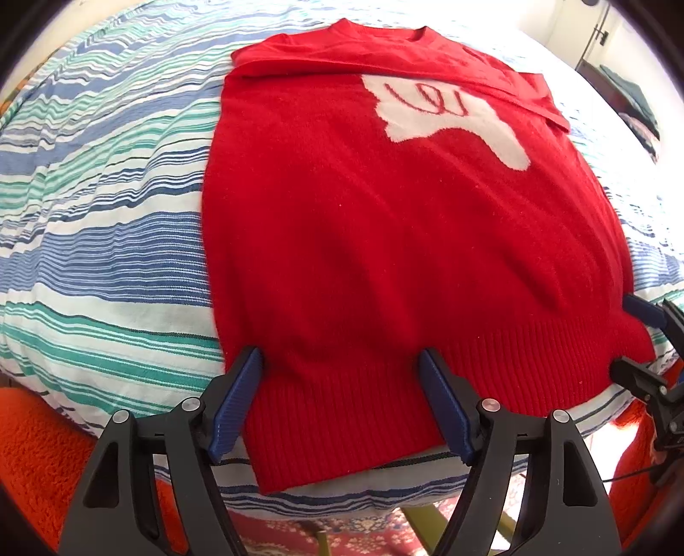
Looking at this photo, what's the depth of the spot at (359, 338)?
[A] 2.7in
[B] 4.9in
B
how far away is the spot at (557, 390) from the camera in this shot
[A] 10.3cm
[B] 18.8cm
A
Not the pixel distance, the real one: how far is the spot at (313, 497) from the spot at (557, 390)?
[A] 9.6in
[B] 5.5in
B
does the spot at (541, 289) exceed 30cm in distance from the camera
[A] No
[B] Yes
A
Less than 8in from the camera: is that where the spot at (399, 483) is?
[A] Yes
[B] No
A
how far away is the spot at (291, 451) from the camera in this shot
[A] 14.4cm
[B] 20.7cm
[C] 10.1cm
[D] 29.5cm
C
